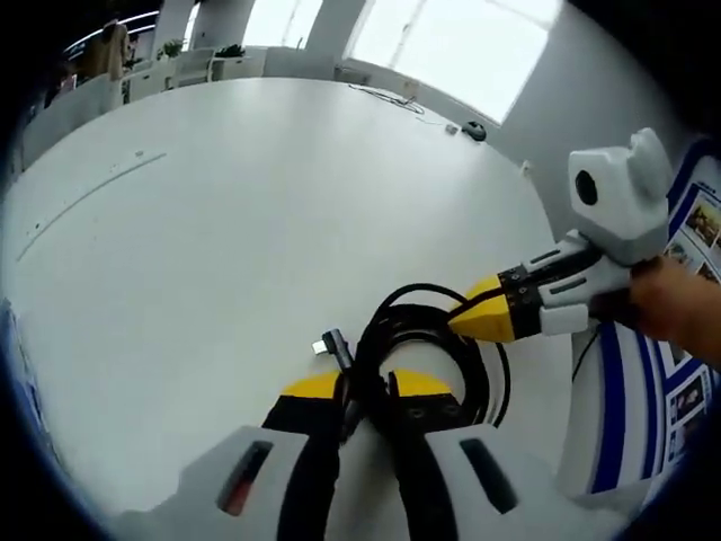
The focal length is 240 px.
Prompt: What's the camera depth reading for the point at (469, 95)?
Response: 1505 mm

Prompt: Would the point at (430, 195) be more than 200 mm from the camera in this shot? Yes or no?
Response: yes

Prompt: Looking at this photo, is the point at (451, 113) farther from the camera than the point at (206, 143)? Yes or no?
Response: yes

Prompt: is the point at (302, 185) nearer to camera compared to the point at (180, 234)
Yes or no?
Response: no

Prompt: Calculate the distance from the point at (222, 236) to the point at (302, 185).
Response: 106 mm

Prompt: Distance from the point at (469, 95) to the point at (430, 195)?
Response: 1988 mm

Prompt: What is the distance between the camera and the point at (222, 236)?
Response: 160 mm

